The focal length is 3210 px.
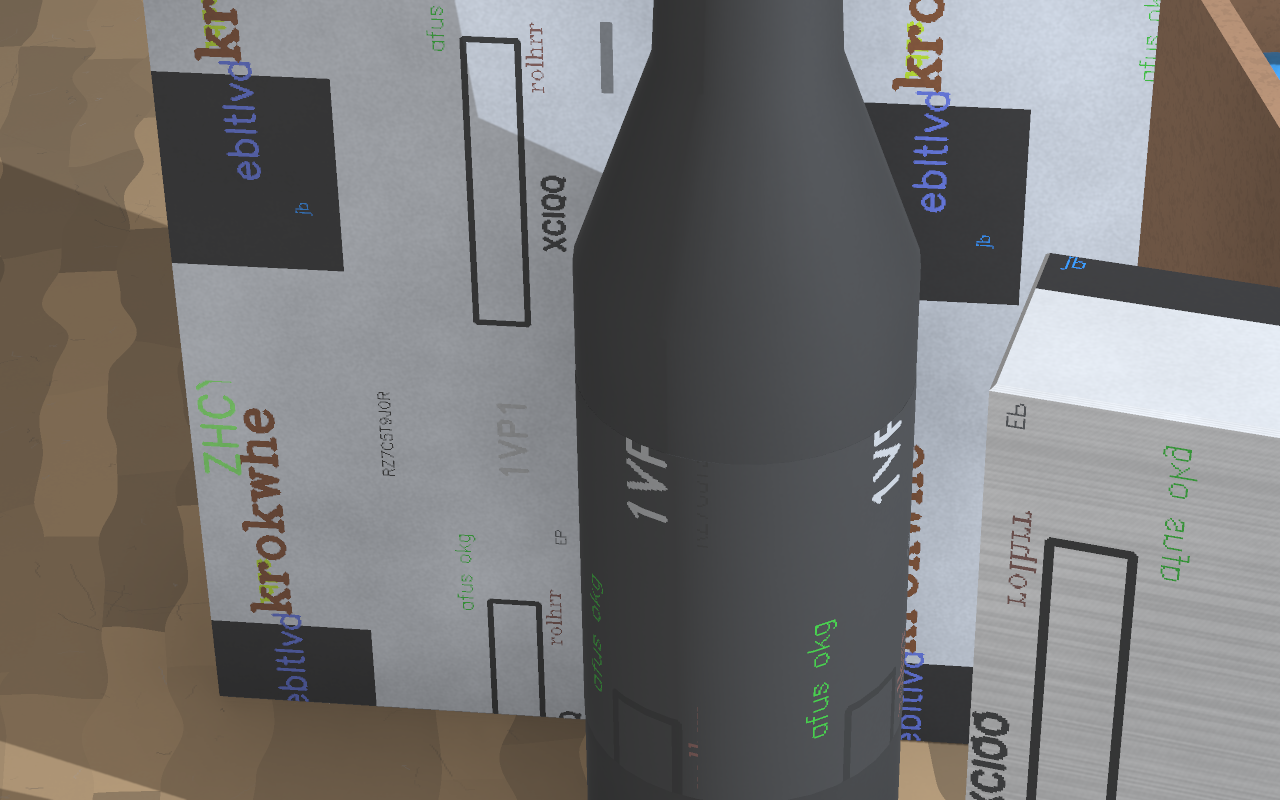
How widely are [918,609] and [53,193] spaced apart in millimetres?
313

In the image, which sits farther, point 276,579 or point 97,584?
point 97,584

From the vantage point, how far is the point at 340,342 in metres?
0.618

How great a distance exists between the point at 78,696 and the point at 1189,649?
0.295m

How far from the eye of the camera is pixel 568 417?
622 millimetres

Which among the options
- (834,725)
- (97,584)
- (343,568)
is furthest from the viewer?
(97,584)

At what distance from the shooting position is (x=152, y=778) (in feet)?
2.136

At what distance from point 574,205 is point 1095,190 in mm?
96

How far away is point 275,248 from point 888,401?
0.130m

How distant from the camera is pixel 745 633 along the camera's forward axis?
0.560 metres

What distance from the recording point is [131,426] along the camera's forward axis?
0.757 metres

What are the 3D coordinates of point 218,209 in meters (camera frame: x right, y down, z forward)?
(-0.079, -0.036, 0.604)

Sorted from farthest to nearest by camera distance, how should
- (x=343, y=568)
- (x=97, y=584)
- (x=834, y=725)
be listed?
(x=97, y=584), (x=343, y=568), (x=834, y=725)

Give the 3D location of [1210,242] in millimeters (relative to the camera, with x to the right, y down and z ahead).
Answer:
(121, -33, 678)

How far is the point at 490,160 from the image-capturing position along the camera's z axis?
0.592 meters

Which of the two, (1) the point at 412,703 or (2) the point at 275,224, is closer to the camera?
(2) the point at 275,224

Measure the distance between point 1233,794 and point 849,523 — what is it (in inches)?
4.24

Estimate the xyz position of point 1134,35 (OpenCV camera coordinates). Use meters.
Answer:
(0.087, -0.064, 0.562)

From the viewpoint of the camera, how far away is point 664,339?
0.530m

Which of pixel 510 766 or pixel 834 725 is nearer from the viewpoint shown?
pixel 834 725

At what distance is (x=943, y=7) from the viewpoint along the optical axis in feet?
1.849

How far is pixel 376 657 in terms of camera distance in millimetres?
661

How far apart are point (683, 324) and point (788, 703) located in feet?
0.264
